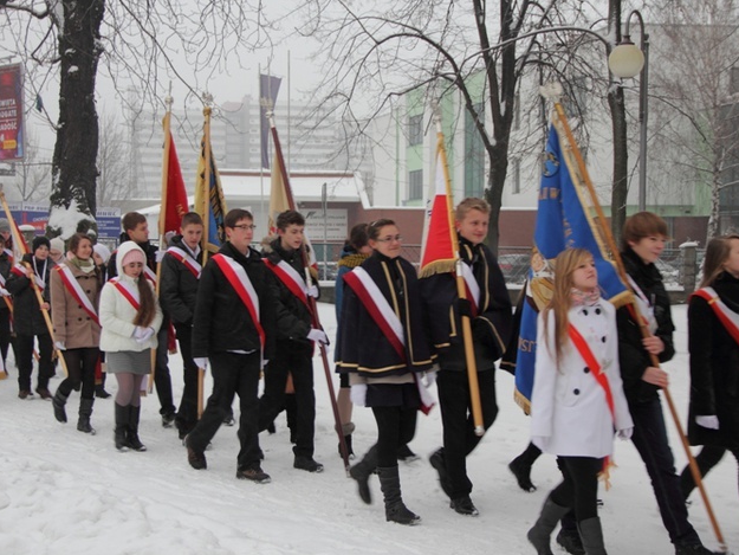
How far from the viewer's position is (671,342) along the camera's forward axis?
5.10 m

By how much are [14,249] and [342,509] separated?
7818 mm

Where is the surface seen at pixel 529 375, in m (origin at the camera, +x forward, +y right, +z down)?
(5.60, 1.02, 0.63)

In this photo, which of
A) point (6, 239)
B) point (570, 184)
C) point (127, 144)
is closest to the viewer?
point (570, 184)

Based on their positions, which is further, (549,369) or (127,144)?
(127,144)

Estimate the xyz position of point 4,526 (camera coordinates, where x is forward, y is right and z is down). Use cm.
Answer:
(443, -186, 126)

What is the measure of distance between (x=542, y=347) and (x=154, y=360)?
15.4 feet

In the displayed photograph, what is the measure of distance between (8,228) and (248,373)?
7.08 m

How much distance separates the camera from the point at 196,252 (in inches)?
307

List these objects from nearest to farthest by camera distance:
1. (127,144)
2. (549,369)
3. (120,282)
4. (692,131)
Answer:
(549,369), (120,282), (692,131), (127,144)

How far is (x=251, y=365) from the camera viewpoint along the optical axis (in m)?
6.40

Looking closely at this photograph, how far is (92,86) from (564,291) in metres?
9.30

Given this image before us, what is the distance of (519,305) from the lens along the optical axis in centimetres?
610

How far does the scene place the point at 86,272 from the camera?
8.33 meters

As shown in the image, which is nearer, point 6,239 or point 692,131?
point 6,239

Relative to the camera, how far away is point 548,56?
14.6m

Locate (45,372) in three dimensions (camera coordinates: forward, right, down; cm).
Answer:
(988, -367, 107)

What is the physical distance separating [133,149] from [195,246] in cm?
5321

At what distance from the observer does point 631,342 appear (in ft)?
15.8

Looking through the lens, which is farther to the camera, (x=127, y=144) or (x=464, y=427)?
(x=127, y=144)

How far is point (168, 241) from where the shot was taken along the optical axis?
8.37 metres

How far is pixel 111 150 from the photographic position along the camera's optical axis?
53.7 meters

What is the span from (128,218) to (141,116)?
640cm
